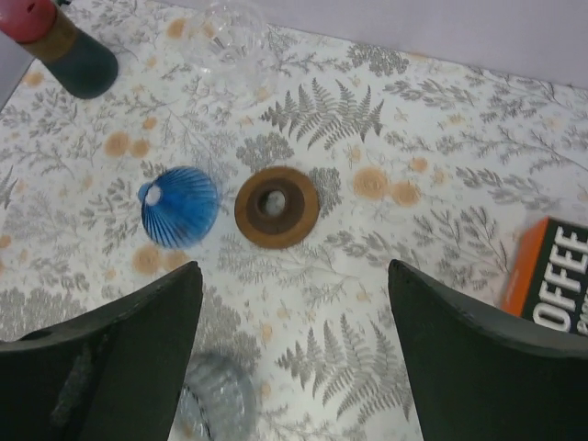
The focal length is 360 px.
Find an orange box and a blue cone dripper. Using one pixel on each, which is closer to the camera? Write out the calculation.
Orange box: at (546, 293), depth ≈ 29.5 cm
Blue cone dripper: at (180, 201), depth ≈ 41.4 cm
Comparison: 29.5 < 41.4
Closer: orange box
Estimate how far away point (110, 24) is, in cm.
57.8
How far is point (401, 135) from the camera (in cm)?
42.1
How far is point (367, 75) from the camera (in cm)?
45.3
